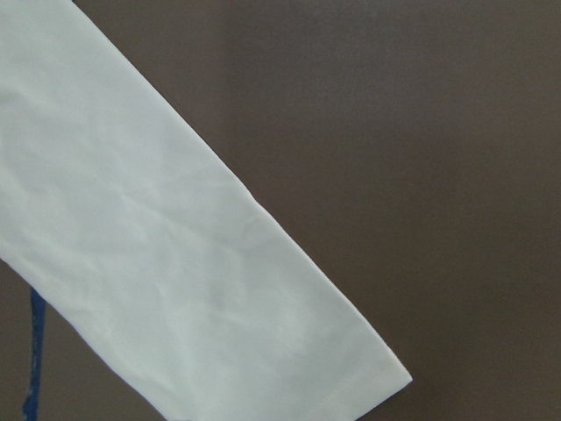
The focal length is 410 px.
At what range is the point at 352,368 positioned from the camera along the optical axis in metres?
0.219

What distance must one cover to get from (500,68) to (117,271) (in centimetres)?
24.3

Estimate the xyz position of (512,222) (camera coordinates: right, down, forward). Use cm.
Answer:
(12.4, 0.7, 21.8)

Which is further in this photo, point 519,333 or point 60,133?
point 60,133

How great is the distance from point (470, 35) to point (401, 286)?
143 mm

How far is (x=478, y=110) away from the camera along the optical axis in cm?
22.1

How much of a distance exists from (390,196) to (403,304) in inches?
2.34

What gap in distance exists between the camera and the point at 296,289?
0.736ft

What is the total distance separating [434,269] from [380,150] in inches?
2.81

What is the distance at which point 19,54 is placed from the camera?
248 mm

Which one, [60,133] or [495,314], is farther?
[60,133]

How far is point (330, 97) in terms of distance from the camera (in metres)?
0.229

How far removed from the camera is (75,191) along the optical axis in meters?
0.240

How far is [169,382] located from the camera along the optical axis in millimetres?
229

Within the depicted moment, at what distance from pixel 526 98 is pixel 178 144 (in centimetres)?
19.4

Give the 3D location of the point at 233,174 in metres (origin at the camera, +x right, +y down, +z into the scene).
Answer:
(-0.027, -0.020, 0.231)

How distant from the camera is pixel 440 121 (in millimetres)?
223

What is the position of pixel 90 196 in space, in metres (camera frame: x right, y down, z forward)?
(-0.113, -0.008, 0.239)

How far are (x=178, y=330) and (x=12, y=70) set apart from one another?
0.618ft

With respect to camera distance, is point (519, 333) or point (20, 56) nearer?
point (519, 333)

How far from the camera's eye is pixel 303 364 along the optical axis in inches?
8.75
